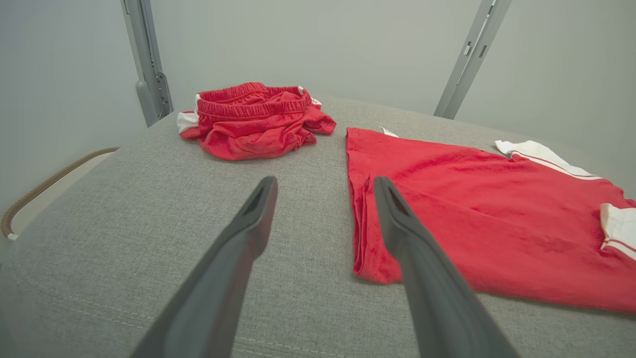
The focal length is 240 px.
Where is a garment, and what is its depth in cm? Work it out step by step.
Pixel: (252, 121)
Opposite edges: (177, 125), (328, 115)
Apparent size = √((328 − 177)² + (125 − 115)²) = 151 px
Actual size ≈ 20.4 cm
Depth = focal length × actual size ÷ apparent size = 240 × 20.4 ÷ 151 = 32.4 cm
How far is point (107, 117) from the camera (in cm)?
63.3
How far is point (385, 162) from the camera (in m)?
0.319
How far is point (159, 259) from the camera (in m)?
0.201
